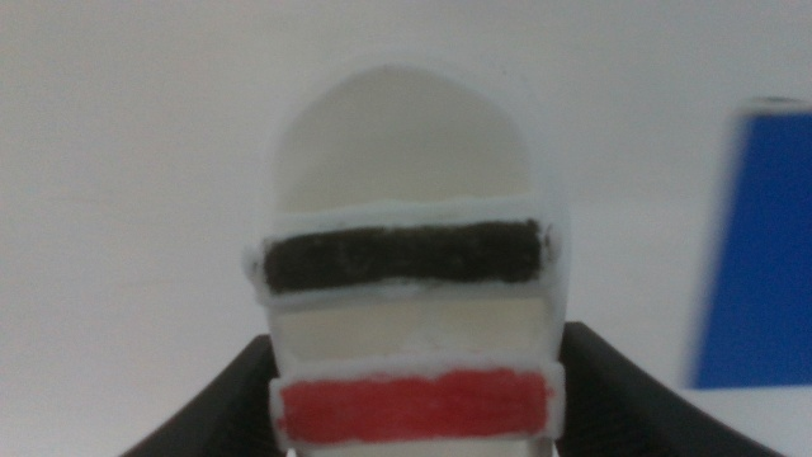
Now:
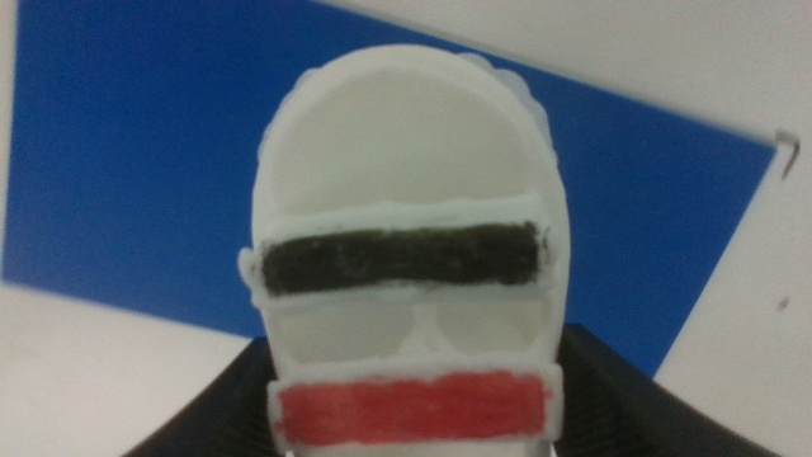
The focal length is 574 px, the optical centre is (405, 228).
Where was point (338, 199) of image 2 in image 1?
moved
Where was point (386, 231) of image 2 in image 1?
moved
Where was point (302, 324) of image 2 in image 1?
moved
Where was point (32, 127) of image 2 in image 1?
[715, 266]
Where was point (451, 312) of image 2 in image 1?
moved
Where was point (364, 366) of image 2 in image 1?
moved
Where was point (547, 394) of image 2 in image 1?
moved
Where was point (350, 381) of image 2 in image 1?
moved
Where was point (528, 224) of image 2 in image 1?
moved
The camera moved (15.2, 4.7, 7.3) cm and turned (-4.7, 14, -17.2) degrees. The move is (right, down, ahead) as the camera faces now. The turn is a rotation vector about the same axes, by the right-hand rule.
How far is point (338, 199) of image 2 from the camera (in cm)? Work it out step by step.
Same point in image 1: it moved, so can't triangulate
Depth ~ 10.0 cm
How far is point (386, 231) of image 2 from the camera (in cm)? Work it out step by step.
Same point in image 1: it moved, so can't triangulate
Depth ~ 9.6 cm
